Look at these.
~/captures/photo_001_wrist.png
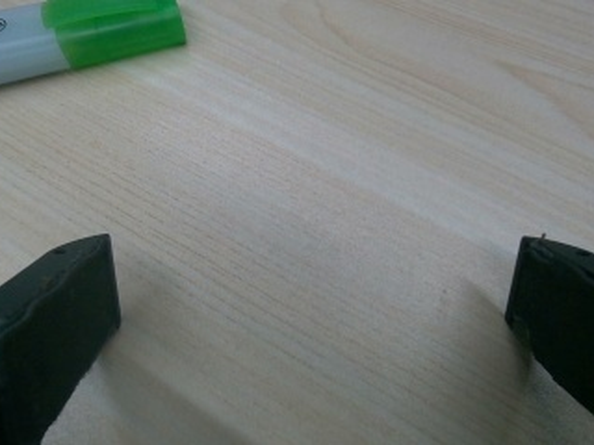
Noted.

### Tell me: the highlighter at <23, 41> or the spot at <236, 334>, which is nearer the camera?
spot at <236, 334>

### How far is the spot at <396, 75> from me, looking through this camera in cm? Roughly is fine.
14

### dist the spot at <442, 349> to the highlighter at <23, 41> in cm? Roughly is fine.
15

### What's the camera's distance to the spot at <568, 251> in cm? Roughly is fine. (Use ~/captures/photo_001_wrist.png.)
8

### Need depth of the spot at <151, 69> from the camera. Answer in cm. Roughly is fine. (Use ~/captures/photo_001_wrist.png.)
13

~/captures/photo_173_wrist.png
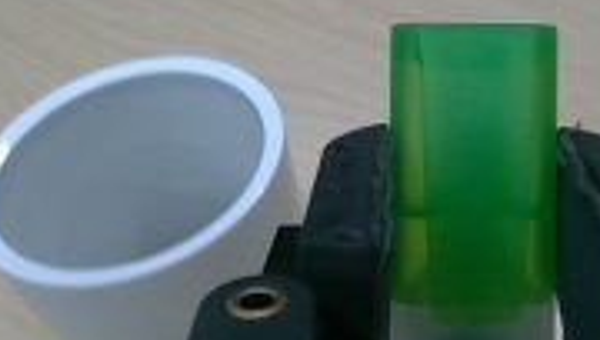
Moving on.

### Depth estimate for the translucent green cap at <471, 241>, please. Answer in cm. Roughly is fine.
9

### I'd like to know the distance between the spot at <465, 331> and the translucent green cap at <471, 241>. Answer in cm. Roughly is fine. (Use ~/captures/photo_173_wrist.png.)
1

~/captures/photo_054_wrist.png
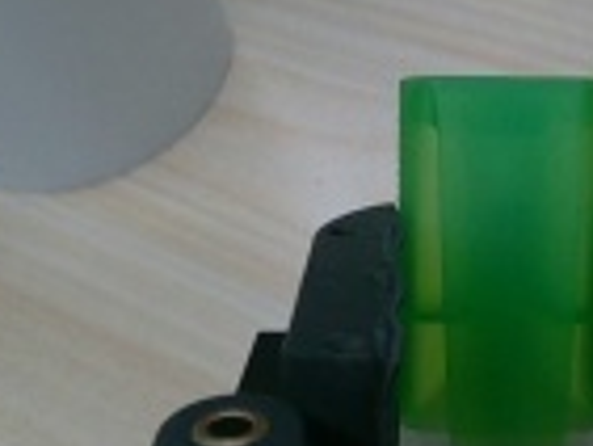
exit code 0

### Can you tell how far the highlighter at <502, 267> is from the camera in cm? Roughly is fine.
9

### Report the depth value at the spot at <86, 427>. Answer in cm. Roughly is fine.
20

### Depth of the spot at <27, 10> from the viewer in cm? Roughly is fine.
19

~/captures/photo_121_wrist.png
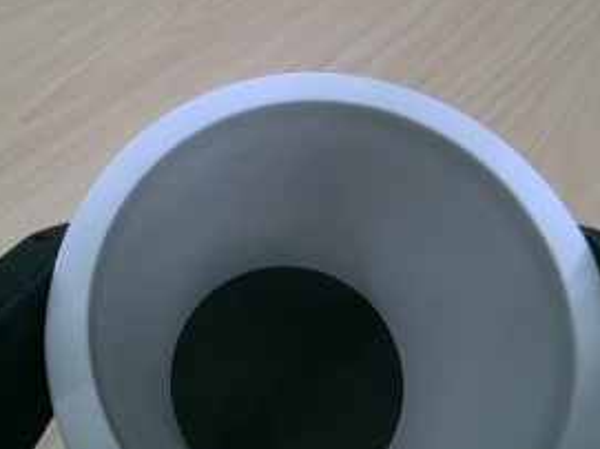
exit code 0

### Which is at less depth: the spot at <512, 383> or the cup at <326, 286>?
spot at <512, 383>

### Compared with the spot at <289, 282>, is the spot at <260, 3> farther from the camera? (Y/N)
Y.

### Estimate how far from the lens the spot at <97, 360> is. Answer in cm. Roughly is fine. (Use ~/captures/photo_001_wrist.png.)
9

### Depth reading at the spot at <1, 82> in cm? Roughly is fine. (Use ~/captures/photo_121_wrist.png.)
20

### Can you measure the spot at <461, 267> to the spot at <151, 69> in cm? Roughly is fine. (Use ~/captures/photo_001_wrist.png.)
12

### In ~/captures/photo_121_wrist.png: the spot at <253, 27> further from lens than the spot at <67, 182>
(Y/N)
Y.

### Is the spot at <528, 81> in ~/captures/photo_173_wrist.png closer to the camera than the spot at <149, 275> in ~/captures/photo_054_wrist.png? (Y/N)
Y.

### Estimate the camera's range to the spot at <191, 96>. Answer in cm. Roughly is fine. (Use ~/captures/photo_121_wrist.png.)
21

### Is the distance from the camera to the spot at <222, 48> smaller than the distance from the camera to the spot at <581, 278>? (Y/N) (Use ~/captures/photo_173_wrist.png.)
N.

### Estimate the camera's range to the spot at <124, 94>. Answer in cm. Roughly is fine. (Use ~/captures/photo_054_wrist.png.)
22

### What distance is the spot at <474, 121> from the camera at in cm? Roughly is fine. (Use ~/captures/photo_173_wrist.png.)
9

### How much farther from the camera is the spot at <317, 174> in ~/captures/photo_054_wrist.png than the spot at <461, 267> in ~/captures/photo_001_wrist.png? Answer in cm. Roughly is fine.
11

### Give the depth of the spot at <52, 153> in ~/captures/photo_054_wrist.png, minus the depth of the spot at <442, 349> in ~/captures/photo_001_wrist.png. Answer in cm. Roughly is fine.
13

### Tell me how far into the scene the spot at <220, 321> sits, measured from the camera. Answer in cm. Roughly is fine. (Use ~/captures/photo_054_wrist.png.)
20

